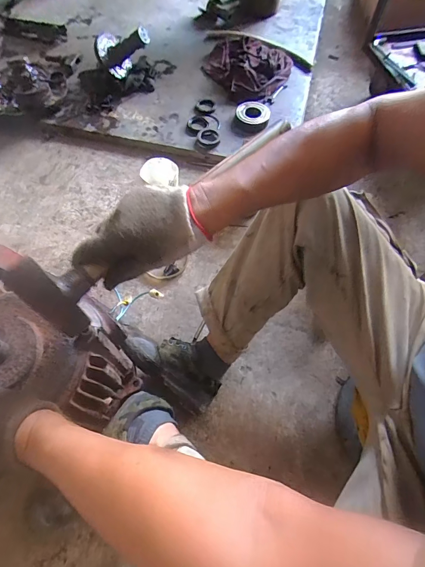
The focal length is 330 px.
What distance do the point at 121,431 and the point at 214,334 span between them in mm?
230

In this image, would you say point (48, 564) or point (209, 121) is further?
point (209, 121)

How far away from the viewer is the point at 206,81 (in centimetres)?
112.4

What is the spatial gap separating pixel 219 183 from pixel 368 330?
31.9 centimetres

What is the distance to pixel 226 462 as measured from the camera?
25.35 inches

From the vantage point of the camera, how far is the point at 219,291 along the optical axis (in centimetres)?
63.8

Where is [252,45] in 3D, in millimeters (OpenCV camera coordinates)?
(145, -857, 1174)

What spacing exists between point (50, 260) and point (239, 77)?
84.6cm

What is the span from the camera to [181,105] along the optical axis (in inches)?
41.15

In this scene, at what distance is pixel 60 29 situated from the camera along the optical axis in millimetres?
1203

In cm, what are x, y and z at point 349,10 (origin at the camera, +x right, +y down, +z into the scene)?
(60.6, -120.6, 144.4)

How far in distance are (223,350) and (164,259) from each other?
12.20 inches

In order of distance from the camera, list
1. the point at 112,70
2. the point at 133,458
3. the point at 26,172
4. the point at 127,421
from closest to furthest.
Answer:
the point at 133,458
the point at 127,421
the point at 26,172
the point at 112,70

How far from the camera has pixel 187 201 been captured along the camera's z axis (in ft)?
1.104

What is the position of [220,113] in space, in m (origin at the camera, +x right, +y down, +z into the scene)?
(0.025, -0.541, 1.038)

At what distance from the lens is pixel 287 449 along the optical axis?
65.0 cm

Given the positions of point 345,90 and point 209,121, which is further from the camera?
point 345,90

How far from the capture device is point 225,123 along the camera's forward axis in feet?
3.305

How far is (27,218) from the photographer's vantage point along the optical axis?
35.81 inches

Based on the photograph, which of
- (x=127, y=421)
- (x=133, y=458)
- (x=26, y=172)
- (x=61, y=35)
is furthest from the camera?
(x=61, y=35)

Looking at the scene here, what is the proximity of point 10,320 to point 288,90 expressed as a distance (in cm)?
109.9

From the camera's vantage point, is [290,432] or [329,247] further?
[290,432]

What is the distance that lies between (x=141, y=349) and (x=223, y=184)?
380 millimetres
